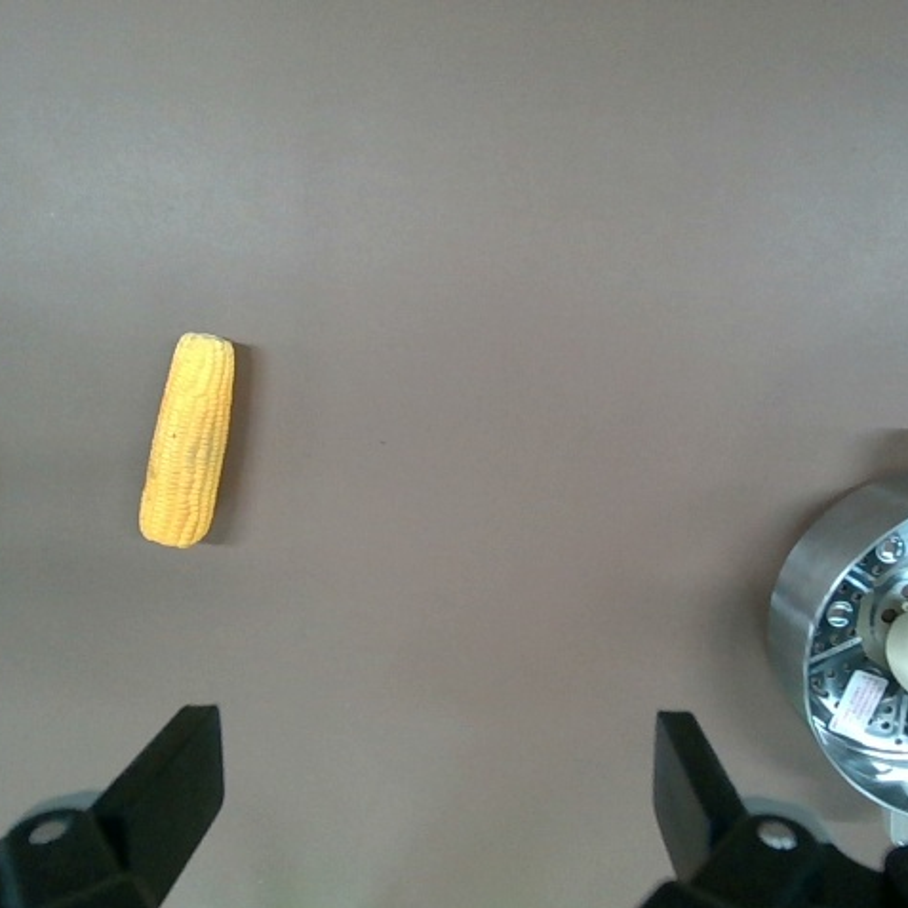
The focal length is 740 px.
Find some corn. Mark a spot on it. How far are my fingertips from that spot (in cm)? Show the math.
Where the fingertips would meet: pixel (445, 728), depth ≈ 16.4 cm
Corn: pixel (195, 410), depth ≈ 50.2 cm
Forward = object depth - fingertip depth = 50.2 - 16.4 = 33.8 cm
Right of the fingertips ≈ -19.3 cm
Down from the fingertips ≈ -9.4 cm
Distance = √(forward² + right² + down²) = √(33.8² + (-19.3)² + (-9.4)²) = 40.0 cm
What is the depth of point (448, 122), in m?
0.50
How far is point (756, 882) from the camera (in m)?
0.09
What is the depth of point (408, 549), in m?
0.56
